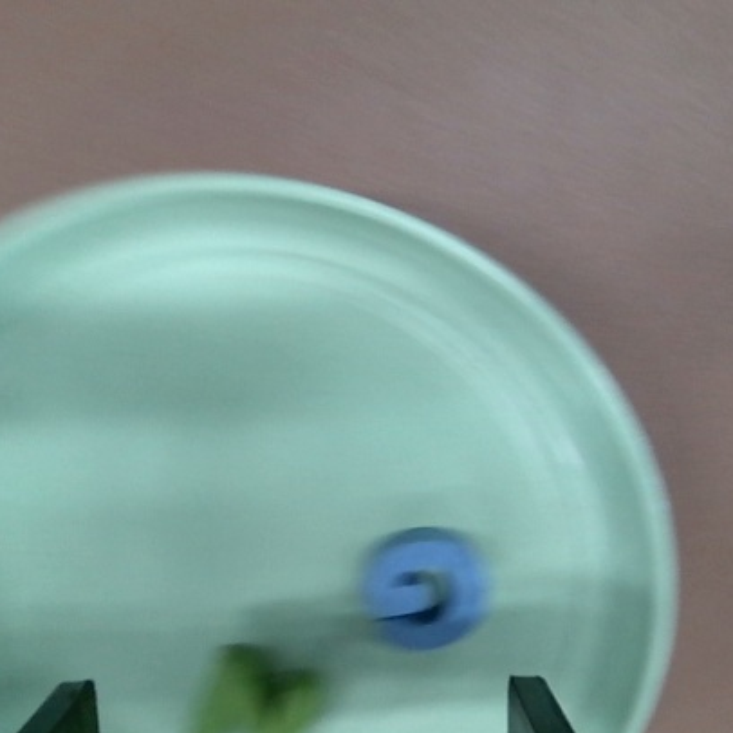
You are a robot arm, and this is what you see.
Q: Fingertips: closer than 0.03 metres to the green plate @ 125,443?
A: no
